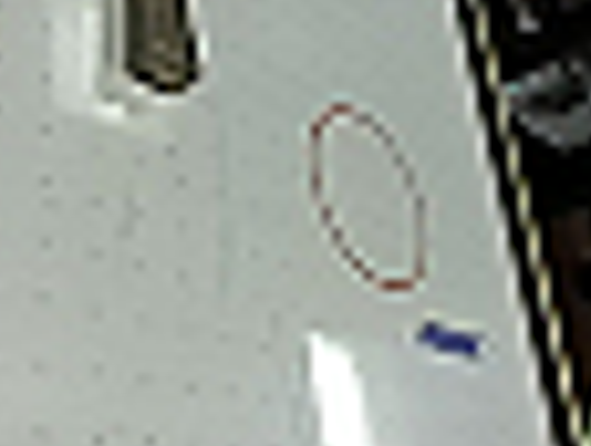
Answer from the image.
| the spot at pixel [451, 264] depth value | 662 mm |
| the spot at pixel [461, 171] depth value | 730 mm |
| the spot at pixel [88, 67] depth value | 447 mm |
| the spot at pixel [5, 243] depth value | 378 mm |
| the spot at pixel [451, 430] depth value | 585 mm |
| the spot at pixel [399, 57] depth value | 716 mm |
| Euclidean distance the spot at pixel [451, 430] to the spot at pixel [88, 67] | 311 mm |
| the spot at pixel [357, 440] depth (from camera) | 509 mm |
